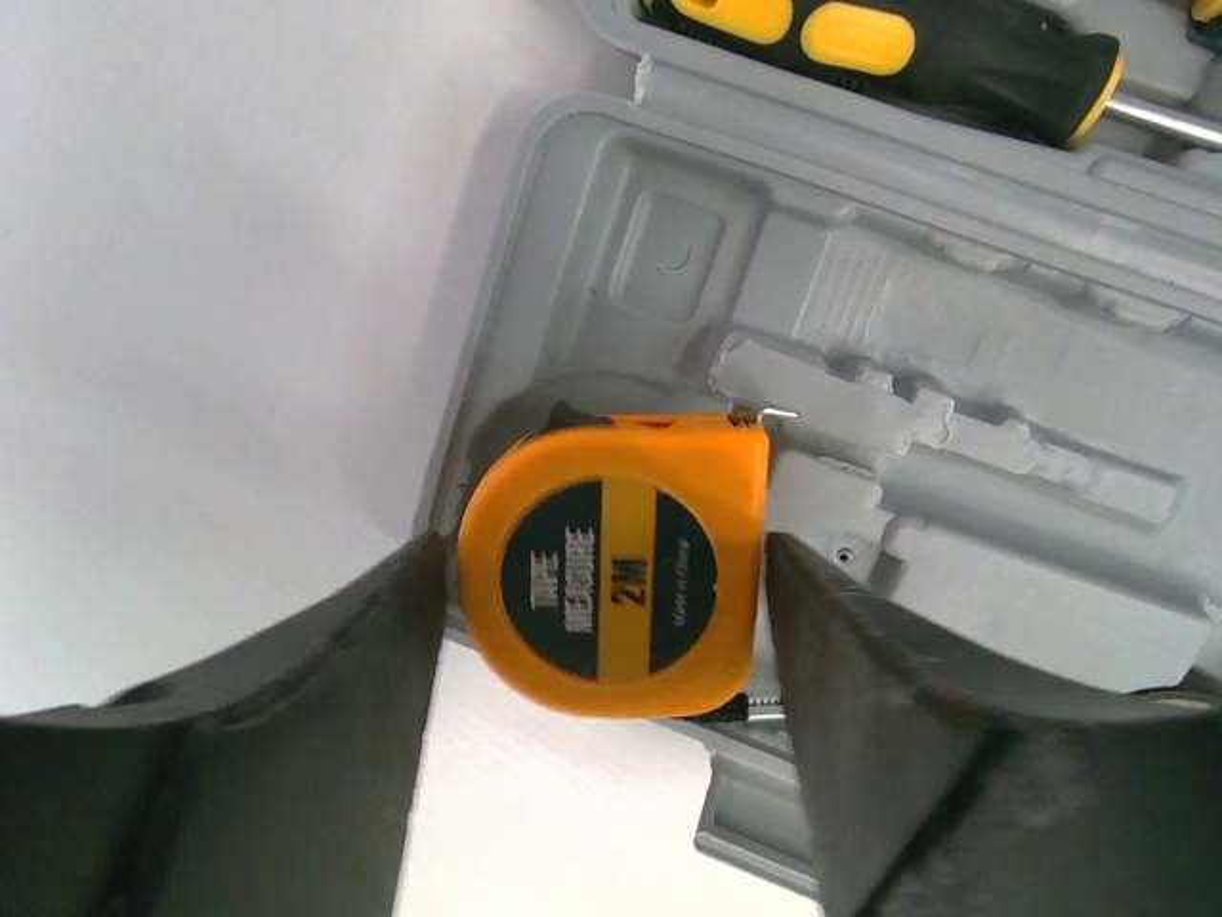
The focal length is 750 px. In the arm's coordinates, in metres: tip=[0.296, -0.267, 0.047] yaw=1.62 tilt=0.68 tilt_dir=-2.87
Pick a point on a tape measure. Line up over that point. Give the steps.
Tape measure: at (613, 533)
Going straight down, the gripper lands at: (605, 552)
Error right in the image ≈ 0.005 m
Error up in the image ≈ 0.010 m
Image right, in the arm's axes = (cos(yaw), sin(yaw)) = (cos(1.62), sin(1.62)) = (-0.049, 0.999)
Image up, in the arm's axes = (-sin(yaw), cos(yaw)) = (-0.999, -0.049)
Move = error right × image right + error up × image up = 0.005 × (-0.049, 0.999) + 0.010 × (-0.999, -0.049) = (-0.010, 0.005) m
New position = tip + move = (0.296, -0.267) + (-0.010, 0.005) = (0.286, -0.262) m
Length of the move = √((-0.010)² + 0.005²) = 0.011 m
Lined up to begin with (within 0.02 m)? 0.011 < 0.02, so yes
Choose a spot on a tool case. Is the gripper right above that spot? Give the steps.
Tool case: at (982, 314)
Going straight down, the gripper lands at: (605, 552)
Error right in the image ≈ 0.075 m
Error up in the image ≈ 0.046 m
Image right, in the arm's axes = (cos(yaw), sin(yaw)) = (cos(1.62), sin(1.62)) = (-0.049, 0.999)
Image up, in the arm's axes = (-sin(yaw), cos(yaw)) = (-0.999, -0.049)
Move = error right × image right + error up × image up = 0.075 × (-0.049, 0.999) + 0.046 × (-0.999, -0.049) = (-0.050, 0.073) m
New position = tip + move = (0.296, -0.267) + (-0.050, 0.073) = (0.246, -0.194) m
Length of the move = √((-0.050)² + 0.073²) = 0.088 m
Lined up (within 0.02 m)? 0.088 ≥ 0.02, so no
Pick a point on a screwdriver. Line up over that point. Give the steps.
Screwdriver: at (995, 65)
Going straight down, the gripper lands at: (605, 552)
Error right in the image ≈ 0.068 m
Error up in the image ≈ 0.090 m
Image right, in the arm's axes = (cos(yaw), sin(yaw)) = (cos(1.62), sin(1.62)) = (-0.049, 0.999)
Image up, in the arm's axes = (-sin(yaw), cos(yaw)) = (-0.999, -0.049)
Move = error right × image right + error up × image up = 0.068 × (-0.049, 0.999) + 0.090 × (-0.999, -0.049) = (-0.093, 0.064) m
New position = tip + move = (0.296, -0.267) + (-0.093, 0.064) = (0.203, -0.203) m
Length of the move = √((-0.093)² + 0.064²) = 0.113 m
Lined up to begin with (within 0.02 m)? 0.113 ≥ 0.02, so no
